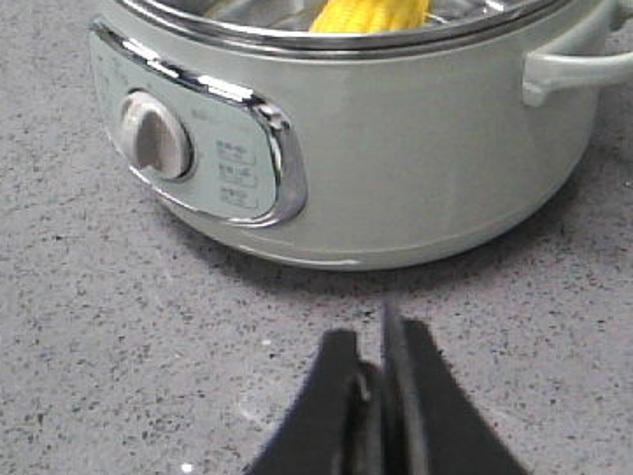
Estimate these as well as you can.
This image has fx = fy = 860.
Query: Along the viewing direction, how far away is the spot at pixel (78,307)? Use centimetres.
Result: About 40.9 centimetres from the camera.
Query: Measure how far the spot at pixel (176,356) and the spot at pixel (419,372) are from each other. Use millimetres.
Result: They're about 298 millimetres apart.
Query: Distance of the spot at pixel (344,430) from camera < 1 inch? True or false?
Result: False.
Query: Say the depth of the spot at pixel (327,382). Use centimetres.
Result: Roughly 9.8 centimetres.
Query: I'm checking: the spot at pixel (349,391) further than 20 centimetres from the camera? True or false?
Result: False.
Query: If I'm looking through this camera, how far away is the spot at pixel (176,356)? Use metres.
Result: Roughly 0.386 metres.
